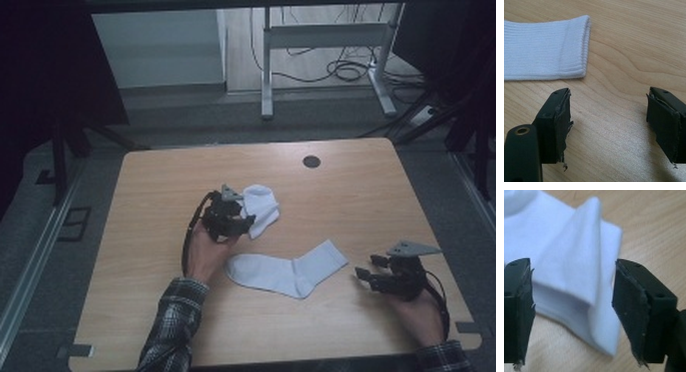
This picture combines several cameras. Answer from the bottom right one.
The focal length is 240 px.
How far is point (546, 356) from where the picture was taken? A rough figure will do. 0.15 meters
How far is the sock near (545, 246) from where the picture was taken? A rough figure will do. 0.17 meters
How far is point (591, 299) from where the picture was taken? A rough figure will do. 0.13 meters
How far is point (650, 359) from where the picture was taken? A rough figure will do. 0.09 meters
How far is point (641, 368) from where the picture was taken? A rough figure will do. 0.15 meters
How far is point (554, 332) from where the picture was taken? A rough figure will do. 0.15 meters
